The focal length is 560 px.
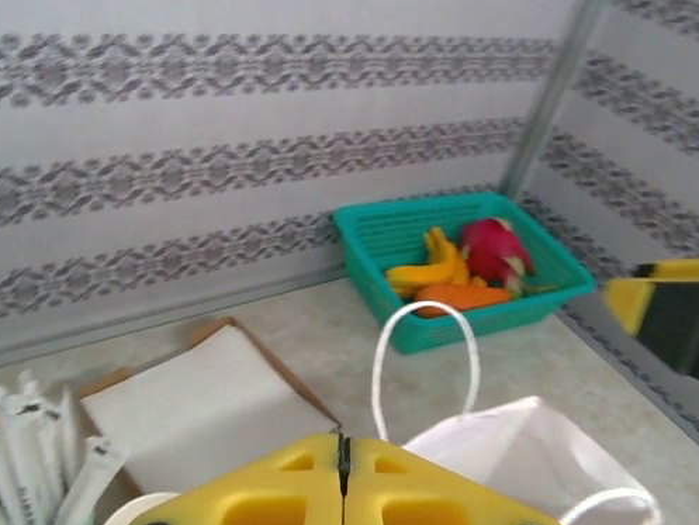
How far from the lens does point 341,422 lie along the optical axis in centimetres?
69.0

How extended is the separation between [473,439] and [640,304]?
17.0 centimetres

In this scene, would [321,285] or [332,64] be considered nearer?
[332,64]

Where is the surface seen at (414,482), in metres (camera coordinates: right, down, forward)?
(0.009, 0.030, 0.075)

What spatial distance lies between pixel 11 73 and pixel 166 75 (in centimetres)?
14.6

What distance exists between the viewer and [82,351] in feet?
2.262

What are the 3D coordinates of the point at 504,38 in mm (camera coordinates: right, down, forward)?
(231, -334, 828)

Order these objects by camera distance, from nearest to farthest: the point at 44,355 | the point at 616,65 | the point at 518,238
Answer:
the point at 44,355, the point at 616,65, the point at 518,238

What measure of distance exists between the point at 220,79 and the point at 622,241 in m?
0.678

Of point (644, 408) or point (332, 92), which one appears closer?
point (332, 92)

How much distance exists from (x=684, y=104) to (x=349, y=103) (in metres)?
0.477

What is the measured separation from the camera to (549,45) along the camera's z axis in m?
0.889

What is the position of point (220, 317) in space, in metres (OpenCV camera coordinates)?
(-0.185, 0.079, 0.790)

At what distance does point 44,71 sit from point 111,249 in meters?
0.235

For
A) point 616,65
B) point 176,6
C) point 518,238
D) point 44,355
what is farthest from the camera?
point 518,238

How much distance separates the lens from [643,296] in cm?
33.8

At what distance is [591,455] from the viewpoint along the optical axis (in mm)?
408

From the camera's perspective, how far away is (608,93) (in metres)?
0.876

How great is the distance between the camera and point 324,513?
68 mm

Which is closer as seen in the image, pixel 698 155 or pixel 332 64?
pixel 332 64

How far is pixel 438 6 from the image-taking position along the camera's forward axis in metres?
0.727

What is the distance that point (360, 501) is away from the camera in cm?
7.0

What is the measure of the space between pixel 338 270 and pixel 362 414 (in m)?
0.290
